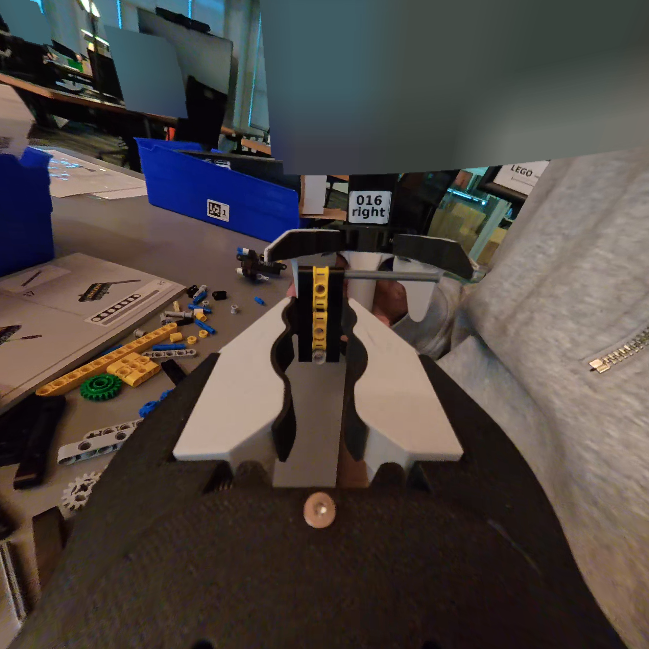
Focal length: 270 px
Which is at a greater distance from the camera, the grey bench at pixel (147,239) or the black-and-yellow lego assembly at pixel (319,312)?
grey bench
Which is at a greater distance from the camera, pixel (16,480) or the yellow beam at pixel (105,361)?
yellow beam at pixel (105,361)
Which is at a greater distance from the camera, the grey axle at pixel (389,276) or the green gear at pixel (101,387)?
green gear
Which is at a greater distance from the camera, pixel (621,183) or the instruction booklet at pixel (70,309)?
instruction booklet at pixel (70,309)
